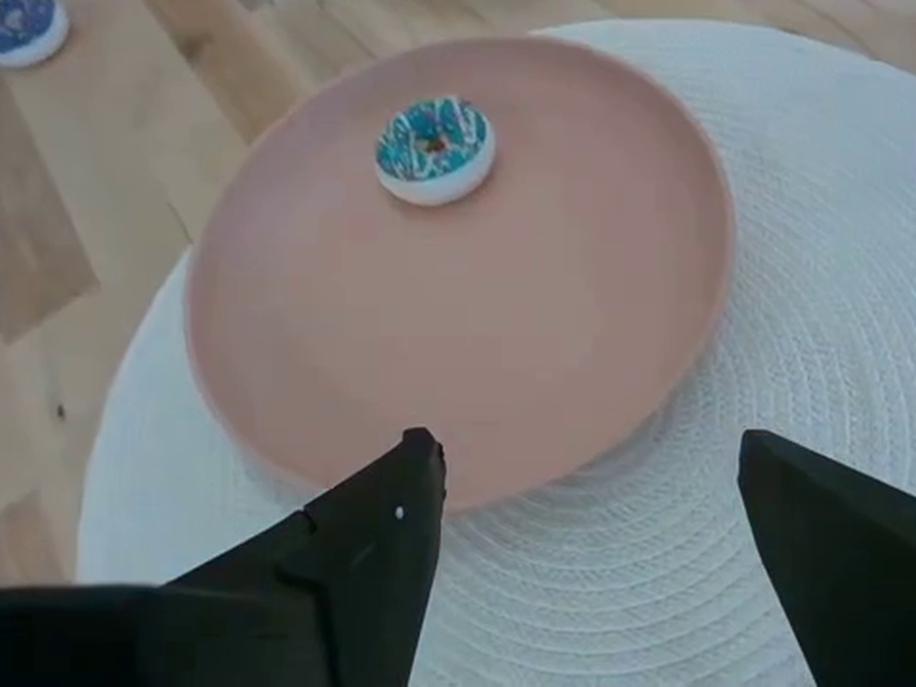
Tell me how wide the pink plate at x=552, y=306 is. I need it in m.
0.187 meters

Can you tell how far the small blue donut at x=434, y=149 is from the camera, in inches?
9.5 inches

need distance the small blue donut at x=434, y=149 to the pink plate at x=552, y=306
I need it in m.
0.079 meters

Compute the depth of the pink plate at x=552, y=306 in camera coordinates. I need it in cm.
22.2 centimeters

